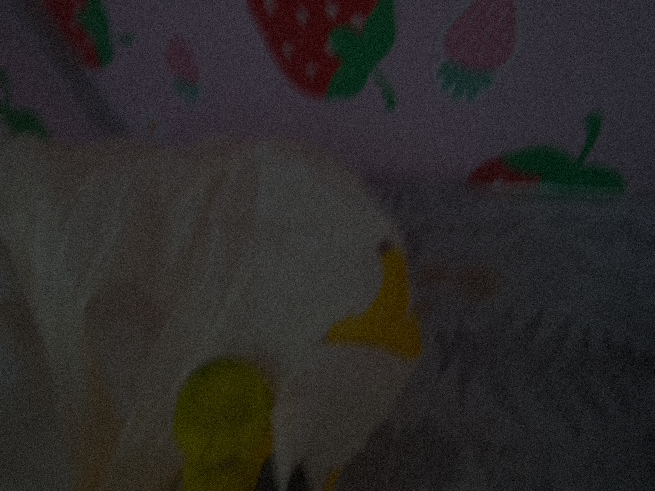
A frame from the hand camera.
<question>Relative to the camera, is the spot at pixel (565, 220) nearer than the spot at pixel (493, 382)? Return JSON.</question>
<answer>{"answer": false}</answer>
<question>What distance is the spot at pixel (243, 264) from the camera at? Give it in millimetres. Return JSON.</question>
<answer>{"answer_mm": 167}</answer>
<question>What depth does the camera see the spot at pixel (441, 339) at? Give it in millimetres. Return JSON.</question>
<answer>{"answer_mm": 346}</answer>
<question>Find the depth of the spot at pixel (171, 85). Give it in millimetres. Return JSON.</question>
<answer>{"answer_mm": 590}</answer>
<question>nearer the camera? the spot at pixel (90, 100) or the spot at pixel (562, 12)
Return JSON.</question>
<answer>{"answer": "spot at pixel (562, 12)"}</answer>
